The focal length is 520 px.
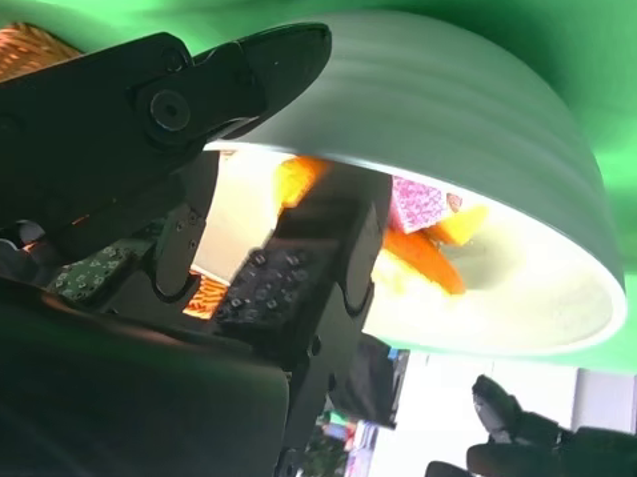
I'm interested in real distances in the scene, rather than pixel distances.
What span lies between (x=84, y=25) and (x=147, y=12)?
0.05 metres

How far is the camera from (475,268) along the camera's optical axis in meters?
0.25

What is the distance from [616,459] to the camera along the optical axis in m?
0.25

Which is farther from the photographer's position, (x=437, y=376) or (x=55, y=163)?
(x=437, y=376)

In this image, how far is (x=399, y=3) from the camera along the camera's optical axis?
0.648 ft

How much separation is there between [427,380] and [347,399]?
4.607 feet

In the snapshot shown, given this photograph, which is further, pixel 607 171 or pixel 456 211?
pixel 607 171

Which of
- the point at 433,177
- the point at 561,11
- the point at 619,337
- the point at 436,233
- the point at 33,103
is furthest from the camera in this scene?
the point at 619,337

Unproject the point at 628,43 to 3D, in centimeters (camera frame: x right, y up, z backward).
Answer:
(11.2, 7.1, -19.0)

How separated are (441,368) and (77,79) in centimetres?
244.3

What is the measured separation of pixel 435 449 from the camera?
7.280ft

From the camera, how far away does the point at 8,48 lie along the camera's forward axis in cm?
26.1

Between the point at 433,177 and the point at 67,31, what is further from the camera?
the point at 67,31

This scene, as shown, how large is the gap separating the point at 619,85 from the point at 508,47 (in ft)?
0.16

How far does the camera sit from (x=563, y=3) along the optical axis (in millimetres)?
180

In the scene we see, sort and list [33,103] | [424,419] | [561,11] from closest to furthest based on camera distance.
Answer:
1. [33,103]
2. [561,11]
3. [424,419]

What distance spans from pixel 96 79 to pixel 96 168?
0.01 metres

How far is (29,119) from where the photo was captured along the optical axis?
0.07 m

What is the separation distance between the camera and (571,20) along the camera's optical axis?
186mm

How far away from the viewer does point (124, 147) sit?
0.07m

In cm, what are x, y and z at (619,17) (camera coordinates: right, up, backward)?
(10.4, 7.6, -18.0)

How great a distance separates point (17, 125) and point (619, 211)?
1.020 feet

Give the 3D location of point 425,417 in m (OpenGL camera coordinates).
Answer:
(0.476, -0.798, -2.318)
